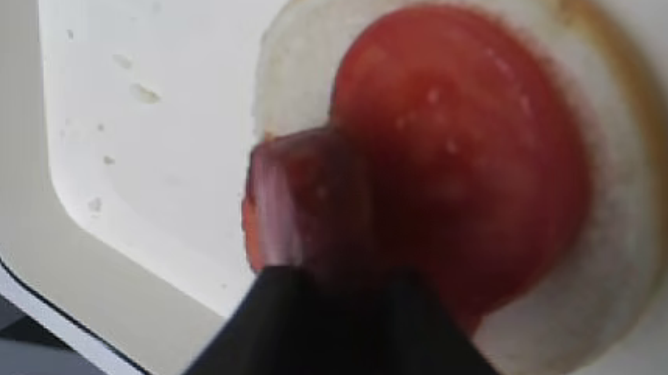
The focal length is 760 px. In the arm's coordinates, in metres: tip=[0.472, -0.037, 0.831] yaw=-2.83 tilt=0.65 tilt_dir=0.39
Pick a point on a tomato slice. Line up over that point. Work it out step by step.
Tomato slice: pixel (463, 159)
Spot straight below the gripper: (342, 328)
Gap right in the image: about 0.002 m
Gap up in the image: about 0.017 m
Image right, in the arm's axes = (cos(yaw), sin(yaw)) = (cos(-2.83), sin(-2.83)) = (-0.952, -0.307)
Image up, in the arm's axes = (-sin(yaw), cos(yaw)) = (0.307, -0.952)
Move = gap right * image right + gap up * image up = 0.002 * (-0.952, -0.307) + 0.017 * (0.307, -0.952) = (0.003, -0.017) m
New position = tip + move = (0.472, -0.037) + (0.003, -0.017) = (0.475, -0.054) m
Distance to move = sqrt(0.003^2 + (-0.017)^2) = 0.017 m
Lined up to begin with (within 0.02 m)? 0.017 < 0.02, so yes
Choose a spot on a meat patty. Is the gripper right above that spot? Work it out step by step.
Meat patty: pixel (310, 196)
Spot straight below the gripper: (342, 328)
Gap right in the image: about -0.007 m
Gap up in the image: about 0.022 m
Image right, in the arm's axes = (cos(yaw), sin(yaw)) = (cos(-2.83), sin(-2.83)) = (-0.952, -0.307)
Image up, in the arm's axes = (-sin(yaw), cos(yaw)) = (0.307, -0.952)
Move = gap right * image right + gap up * image up = -0.007 * (-0.952, -0.307) + 0.022 * (0.307, -0.952) = (0.013, -0.019) m
New position = tip + move = (0.472, -0.037) + (0.013, -0.019) = (0.485, -0.056) m
Distance to move = sqrt(0.013^2 + (-0.019)^2) = 0.023 m
Lined up (within 0.02 m)? 0.023 >= 0.02, so no
